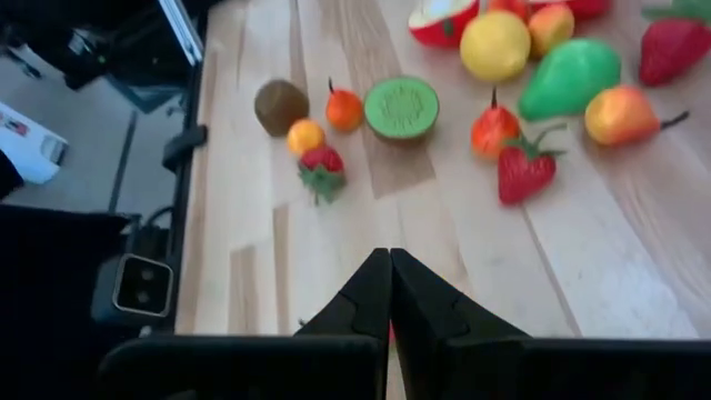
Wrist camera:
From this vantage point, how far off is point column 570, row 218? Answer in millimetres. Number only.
202
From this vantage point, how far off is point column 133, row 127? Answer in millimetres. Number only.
2190
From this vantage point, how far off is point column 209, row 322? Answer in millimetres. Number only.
275
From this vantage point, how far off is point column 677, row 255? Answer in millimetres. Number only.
175
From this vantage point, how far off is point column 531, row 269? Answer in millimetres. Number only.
199
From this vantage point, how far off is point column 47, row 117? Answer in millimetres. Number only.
2811
